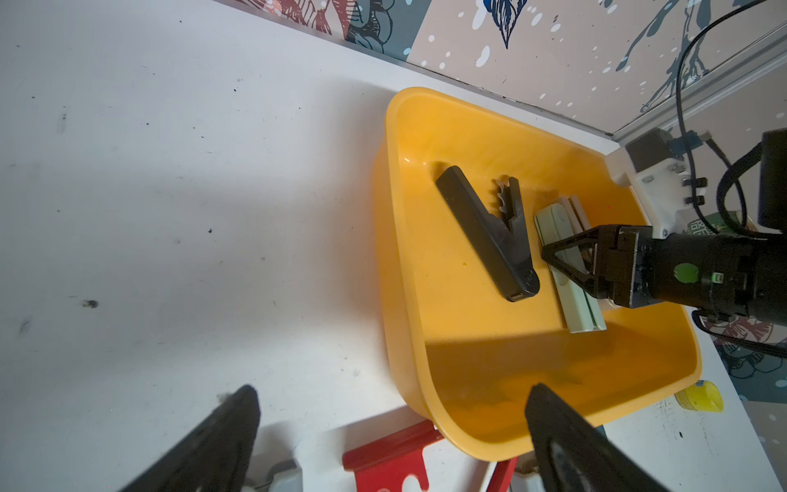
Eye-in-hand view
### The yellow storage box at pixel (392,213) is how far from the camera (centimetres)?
Approx. 17.5 cm.

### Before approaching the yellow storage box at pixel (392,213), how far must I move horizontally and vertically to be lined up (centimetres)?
Right: 0.1 cm, up: 2.3 cm.

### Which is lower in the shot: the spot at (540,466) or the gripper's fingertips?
The spot at (540,466).

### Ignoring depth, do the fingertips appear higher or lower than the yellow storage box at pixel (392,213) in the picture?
Lower.

